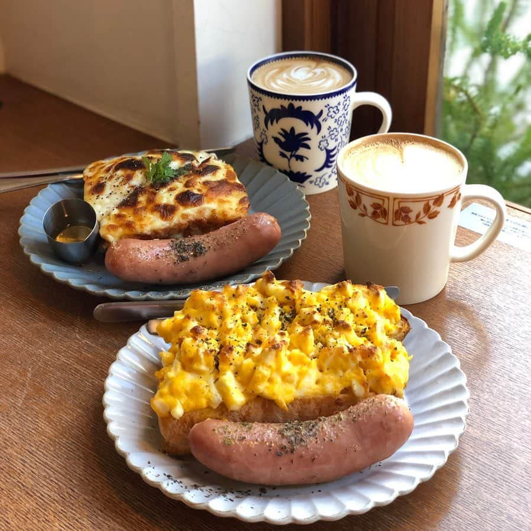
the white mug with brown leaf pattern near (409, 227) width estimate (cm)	11.3
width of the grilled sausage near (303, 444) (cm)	3.3
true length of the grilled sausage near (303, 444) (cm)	11.9
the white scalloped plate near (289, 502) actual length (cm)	19.9
